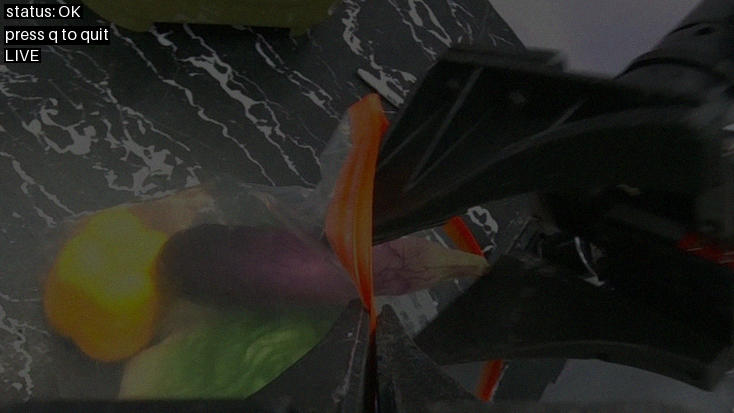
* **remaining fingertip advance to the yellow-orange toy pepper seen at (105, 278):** 0.07 m
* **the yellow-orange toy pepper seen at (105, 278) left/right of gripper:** left
